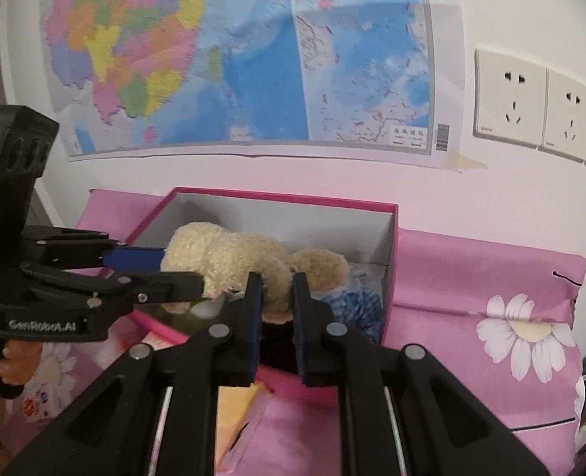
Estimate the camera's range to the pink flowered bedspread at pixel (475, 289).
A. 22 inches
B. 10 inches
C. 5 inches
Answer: B
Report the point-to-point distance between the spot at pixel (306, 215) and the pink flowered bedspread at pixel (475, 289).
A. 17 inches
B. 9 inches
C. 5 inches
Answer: B
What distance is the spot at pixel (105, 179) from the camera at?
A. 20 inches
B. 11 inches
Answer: A
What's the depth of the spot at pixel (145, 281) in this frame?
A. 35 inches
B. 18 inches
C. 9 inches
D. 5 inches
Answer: D
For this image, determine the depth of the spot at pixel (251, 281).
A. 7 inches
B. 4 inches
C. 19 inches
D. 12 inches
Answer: B
